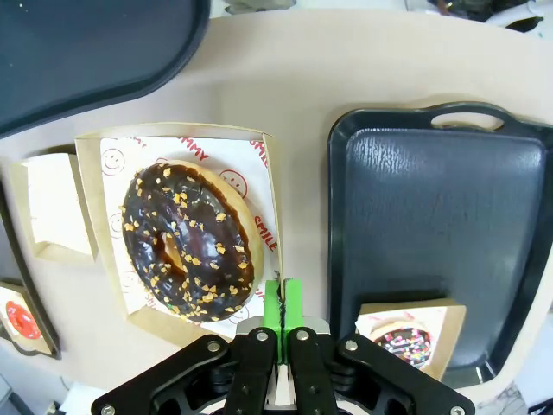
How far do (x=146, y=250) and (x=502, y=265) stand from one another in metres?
0.390

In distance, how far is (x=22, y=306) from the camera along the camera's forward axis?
40.3 centimetres

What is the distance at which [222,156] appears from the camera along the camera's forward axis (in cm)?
14.1

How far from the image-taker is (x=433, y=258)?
1.067 ft

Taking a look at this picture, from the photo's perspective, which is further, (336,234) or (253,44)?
(336,234)

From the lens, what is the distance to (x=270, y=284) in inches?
5.39

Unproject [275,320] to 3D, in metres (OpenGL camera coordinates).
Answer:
(-0.002, -0.040, -0.114)

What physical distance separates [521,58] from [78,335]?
0.760 meters

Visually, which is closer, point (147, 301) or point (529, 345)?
point (147, 301)

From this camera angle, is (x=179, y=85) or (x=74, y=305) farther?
(x=74, y=305)

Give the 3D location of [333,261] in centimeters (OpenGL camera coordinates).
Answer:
(5.5, -4.9, -32.0)

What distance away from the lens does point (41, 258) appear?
1.185ft

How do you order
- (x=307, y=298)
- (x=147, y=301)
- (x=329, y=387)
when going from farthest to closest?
1. (x=307, y=298)
2. (x=147, y=301)
3. (x=329, y=387)

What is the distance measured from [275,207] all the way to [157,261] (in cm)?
6.8

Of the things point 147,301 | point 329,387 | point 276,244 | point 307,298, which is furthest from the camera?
point 307,298

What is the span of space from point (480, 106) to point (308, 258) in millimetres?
238

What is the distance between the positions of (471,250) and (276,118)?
26.3 cm

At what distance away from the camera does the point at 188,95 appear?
289 millimetres

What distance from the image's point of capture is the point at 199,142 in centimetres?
14.2

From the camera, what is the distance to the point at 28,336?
431 mm

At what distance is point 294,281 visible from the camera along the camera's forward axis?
0.133 metres

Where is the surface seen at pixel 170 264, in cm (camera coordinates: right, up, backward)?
(-5.6, -2.6, -15.3)

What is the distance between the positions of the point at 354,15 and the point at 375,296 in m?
0.303
